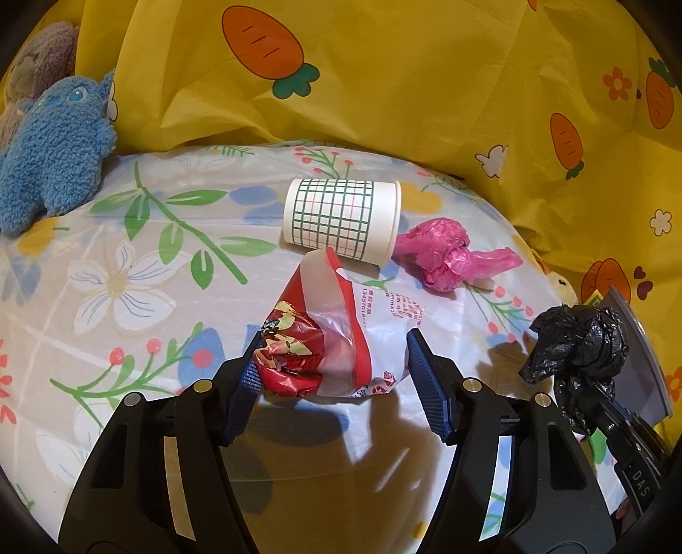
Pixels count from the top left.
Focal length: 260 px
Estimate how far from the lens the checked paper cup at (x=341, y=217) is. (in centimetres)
16.8 cm, roughly.
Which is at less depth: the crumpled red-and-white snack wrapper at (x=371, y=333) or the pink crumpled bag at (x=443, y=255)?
The crumpled red-and-white snack wrapper, by the look of it.
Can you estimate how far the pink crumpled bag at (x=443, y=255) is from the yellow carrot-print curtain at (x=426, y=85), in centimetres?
Somewhere around 21.9 cm.
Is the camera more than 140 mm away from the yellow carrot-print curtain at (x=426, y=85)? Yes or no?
yes
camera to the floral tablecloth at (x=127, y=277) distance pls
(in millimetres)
139 mm or so.
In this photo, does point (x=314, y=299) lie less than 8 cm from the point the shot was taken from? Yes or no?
no
